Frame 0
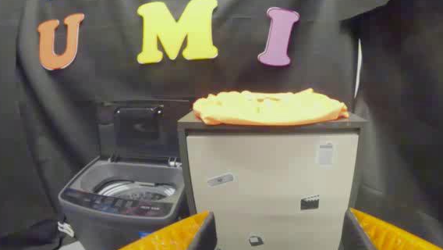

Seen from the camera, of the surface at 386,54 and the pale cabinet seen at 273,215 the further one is the surface at 386,54.
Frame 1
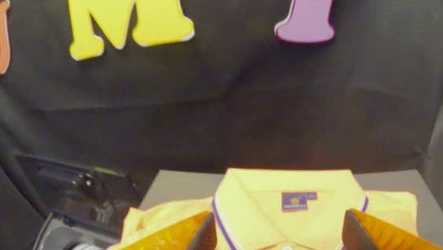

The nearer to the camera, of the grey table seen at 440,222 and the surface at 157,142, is the grey table seen at 440,222.
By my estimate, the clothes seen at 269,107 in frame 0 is 534 millimeters from the camera.
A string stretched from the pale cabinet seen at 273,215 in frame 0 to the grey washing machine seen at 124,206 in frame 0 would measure 380 millimeters.
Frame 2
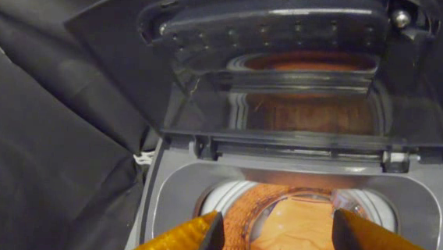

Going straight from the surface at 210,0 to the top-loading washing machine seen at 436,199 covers 269 millimeters.
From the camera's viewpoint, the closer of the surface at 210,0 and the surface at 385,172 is the surface at 210,0.
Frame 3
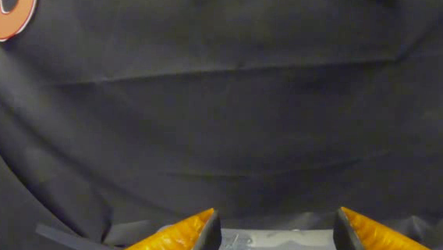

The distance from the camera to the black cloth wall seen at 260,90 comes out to 458 millimeters.
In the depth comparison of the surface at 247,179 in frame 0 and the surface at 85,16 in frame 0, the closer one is the surface at 247,179 in frame 0.
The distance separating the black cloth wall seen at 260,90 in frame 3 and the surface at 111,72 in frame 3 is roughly 302 millimeters.
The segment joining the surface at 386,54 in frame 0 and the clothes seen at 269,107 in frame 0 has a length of 574 millimeters.
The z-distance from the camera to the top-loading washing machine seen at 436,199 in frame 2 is 163 millimeters.
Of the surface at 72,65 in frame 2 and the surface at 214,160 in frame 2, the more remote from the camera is the surface at 72,65 in frame 2.
